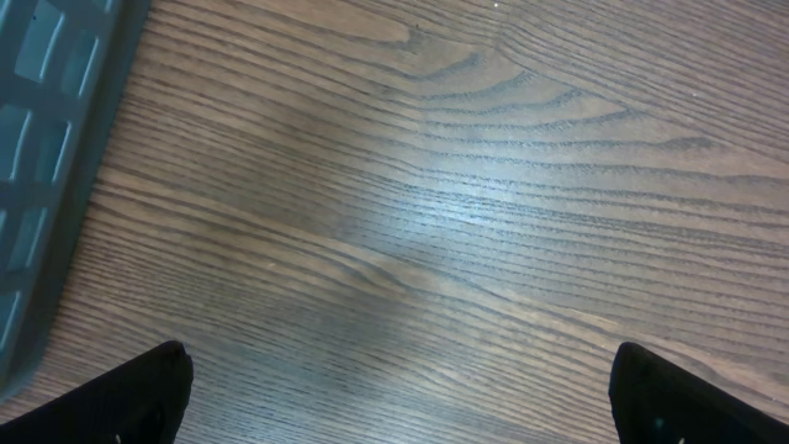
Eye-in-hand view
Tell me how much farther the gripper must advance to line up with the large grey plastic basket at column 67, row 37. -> 3.5 in.
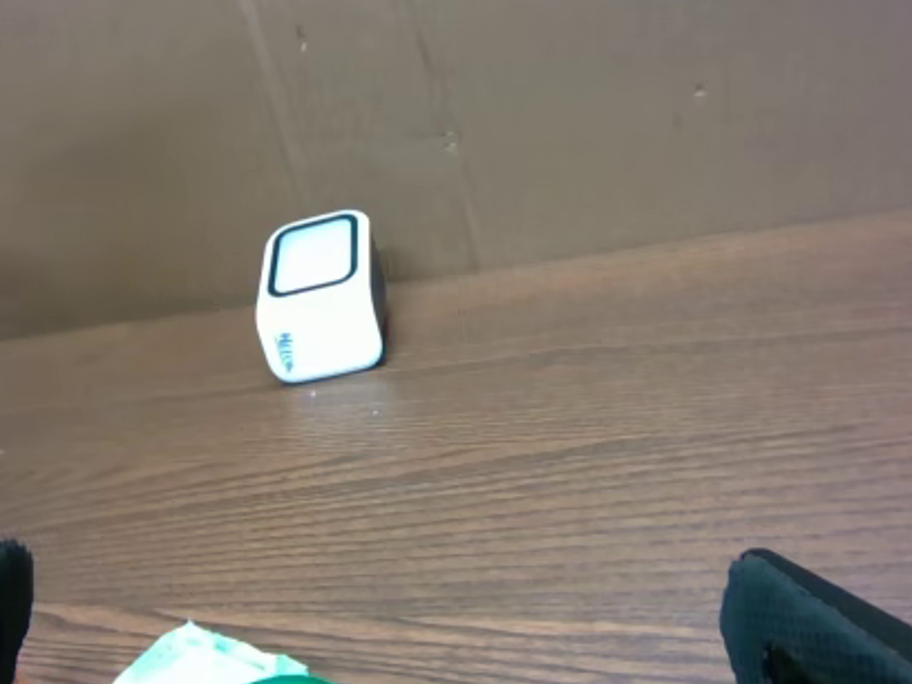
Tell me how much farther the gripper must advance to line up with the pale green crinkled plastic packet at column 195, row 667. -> 5.2 in.
